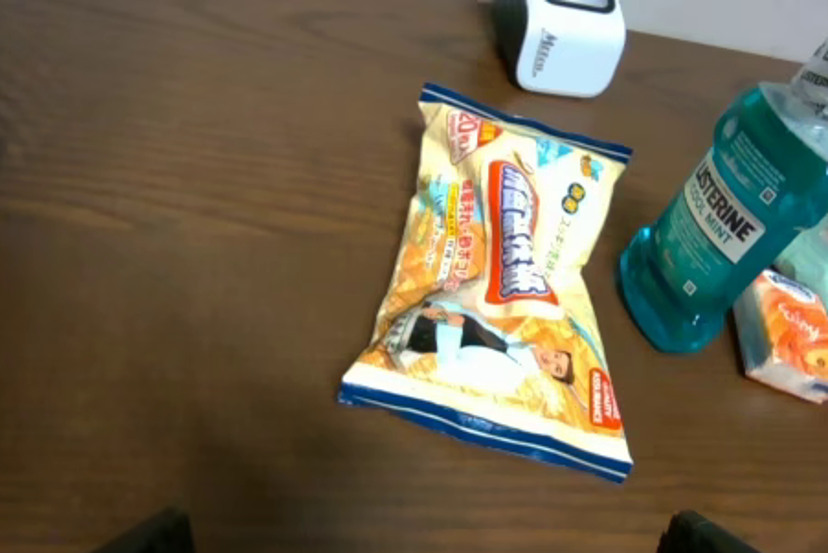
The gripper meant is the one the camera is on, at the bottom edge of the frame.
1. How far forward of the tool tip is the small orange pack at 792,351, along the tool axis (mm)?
220 mm.
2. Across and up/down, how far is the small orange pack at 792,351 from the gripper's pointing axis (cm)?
Right by 20.6 cm, down by 8.3 cm.
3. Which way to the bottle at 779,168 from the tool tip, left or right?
Right.
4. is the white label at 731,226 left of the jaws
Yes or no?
No.
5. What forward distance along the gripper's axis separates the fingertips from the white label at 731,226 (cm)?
21.0 cm.
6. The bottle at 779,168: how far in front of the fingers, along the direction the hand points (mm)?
196 mm.
